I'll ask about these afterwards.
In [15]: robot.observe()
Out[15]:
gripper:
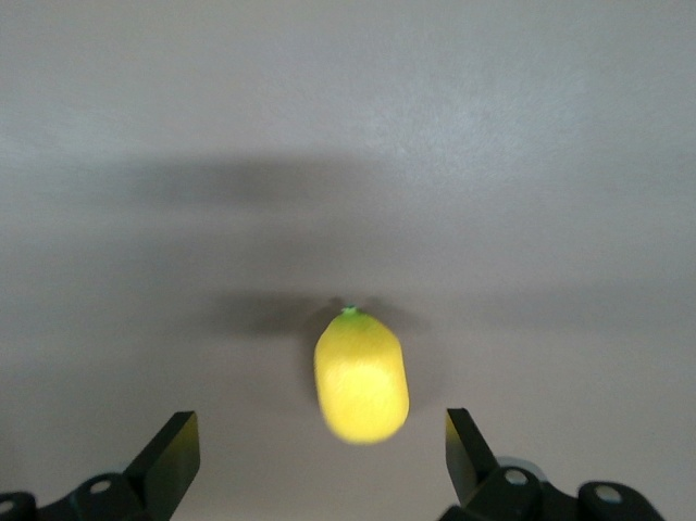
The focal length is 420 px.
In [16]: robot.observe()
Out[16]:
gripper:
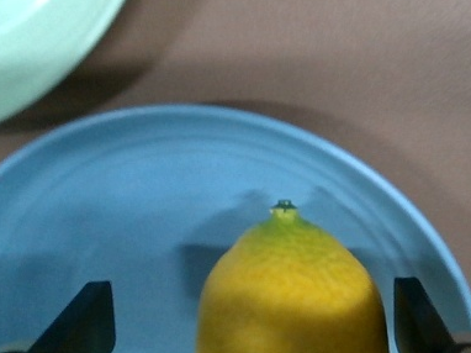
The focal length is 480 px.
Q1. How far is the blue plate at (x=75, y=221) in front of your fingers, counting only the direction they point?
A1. 1.1 centimetres

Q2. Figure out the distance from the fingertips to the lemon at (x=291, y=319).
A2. 4.2 centimetres

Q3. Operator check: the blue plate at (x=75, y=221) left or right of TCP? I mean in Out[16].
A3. Left

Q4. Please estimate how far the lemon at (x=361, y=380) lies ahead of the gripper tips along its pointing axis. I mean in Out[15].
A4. 7.9 centimetres

